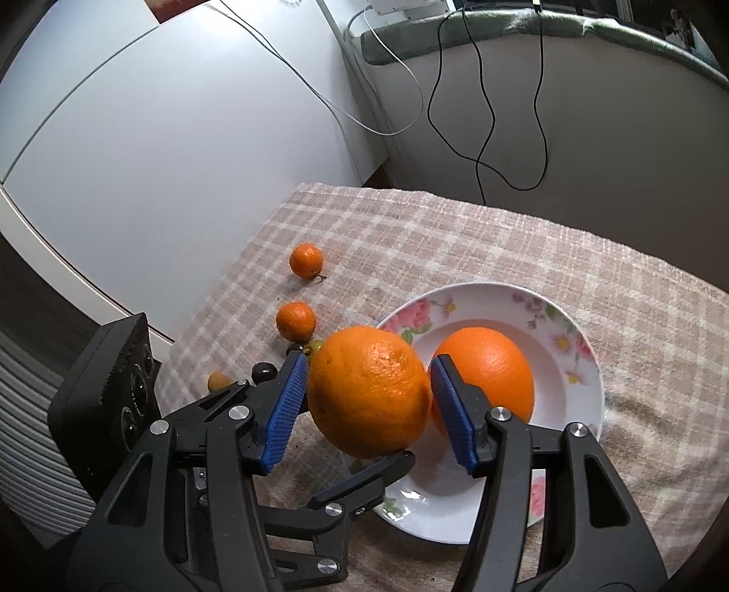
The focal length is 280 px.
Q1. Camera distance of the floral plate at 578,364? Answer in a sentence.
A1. From where the picture was taken, the floral plate at 578,364 is about 0.138m away.

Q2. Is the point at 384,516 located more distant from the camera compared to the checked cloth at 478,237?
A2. Nope.

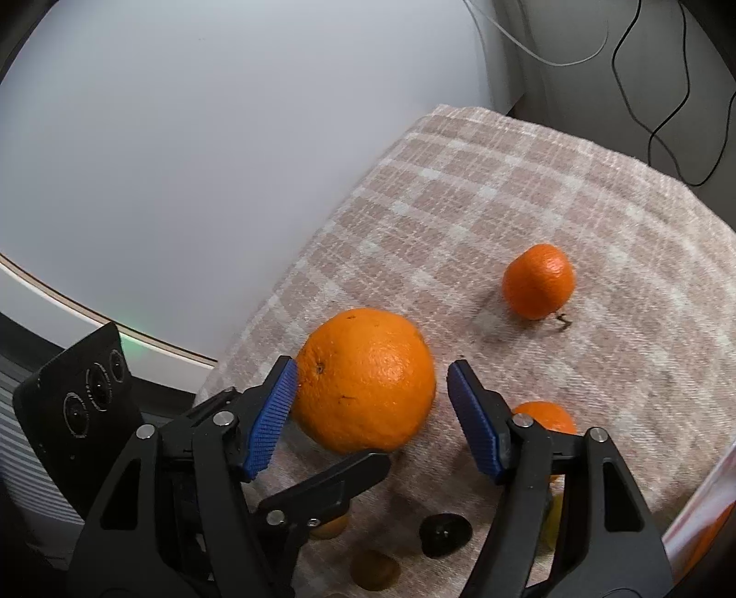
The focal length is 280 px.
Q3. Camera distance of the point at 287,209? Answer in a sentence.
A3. From where the picture was taken, the point at 287,209 is about 0.230m away.

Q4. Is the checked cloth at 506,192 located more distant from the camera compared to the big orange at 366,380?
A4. Yep.

